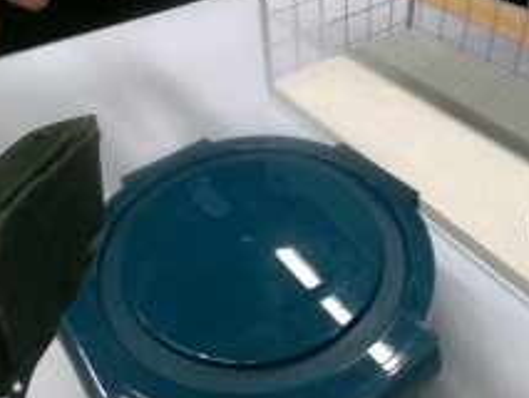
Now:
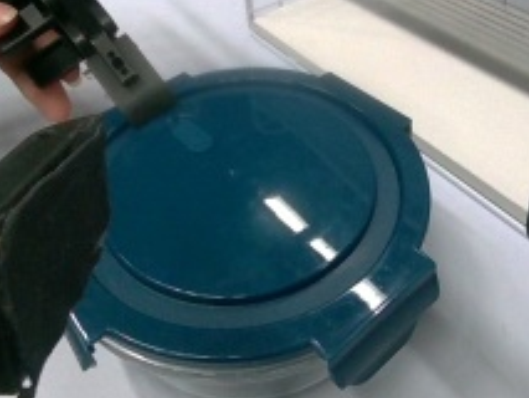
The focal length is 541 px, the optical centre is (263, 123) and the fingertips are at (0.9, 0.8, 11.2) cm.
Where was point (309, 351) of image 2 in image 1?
out of view
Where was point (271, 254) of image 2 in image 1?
[282, 321]
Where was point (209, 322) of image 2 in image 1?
[222, 386]
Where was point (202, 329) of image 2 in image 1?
[215, 393]
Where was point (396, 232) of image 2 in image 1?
[401, 304]
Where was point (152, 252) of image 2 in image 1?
[170, 313]
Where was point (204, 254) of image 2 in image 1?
[219, 319]
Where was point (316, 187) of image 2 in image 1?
[327, 256]
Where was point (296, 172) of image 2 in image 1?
[309, 241]
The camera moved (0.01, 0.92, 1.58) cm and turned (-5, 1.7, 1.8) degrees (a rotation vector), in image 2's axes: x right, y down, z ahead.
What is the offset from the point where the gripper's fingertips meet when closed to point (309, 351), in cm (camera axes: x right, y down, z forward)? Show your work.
In image 1: out of view, so can't triangulate
Depth by eye ≈ 15.7 cm
Right of the camera = (x - centre x) · depth / focal length = (309 - 263) · 15.7 / 541 = 1.3 cm
Down from the camera = (y - centre y) · depth / focal length = (351 - 123) · 15.7 / 541 = 6.6 cm
From the fingertips = (right, down, depth) - fingertips = (1.3, 6.6, 15.7) - (0.9, 0.8, 11.2) = (0.4, 5.8, 4.5) cm
Between the fingers? no
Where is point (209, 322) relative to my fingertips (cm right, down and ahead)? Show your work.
In image 1: (222, 386)
Lens distortion: small
Without the rotation = (222, 386) rotated by (5, -1.7, -1.8) degrees = (215, 332)
Shift in y = 332 - 322 = 10 px
Pixels from centre = 332 - 123 = 209 px
Depth = (focal length · move down - pixels from centre · move ahead) / shift = (541 · 0.92 - 209 · 1.58) / 10 = (497.72 - 330.22) / 10 = 167.5 / 10 = 16.8 cm
Right of the camera = (x - centre x) · depth / focal length = (209 - 263) · 16.8 / 541 = -1.7 cm
Down from the camera = (y - centre y) · depth / focal length = (322 - 123) · 16.8 / 541 = 6.2 cm
From the fingertips = (right, down, depth) - fingertips = (-1.7, 6.2, 16.8) - (0.9, 0.8, 11.2) = (-2.6, 5.4, 5.6) cm
Between the fingers? no
